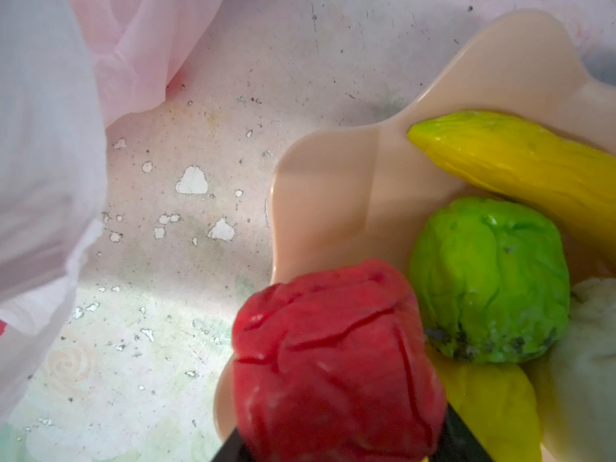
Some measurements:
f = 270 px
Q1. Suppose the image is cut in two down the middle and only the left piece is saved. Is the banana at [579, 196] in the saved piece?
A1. No.

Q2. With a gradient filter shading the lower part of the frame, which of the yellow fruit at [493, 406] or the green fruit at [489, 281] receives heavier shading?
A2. The yellow fruit.

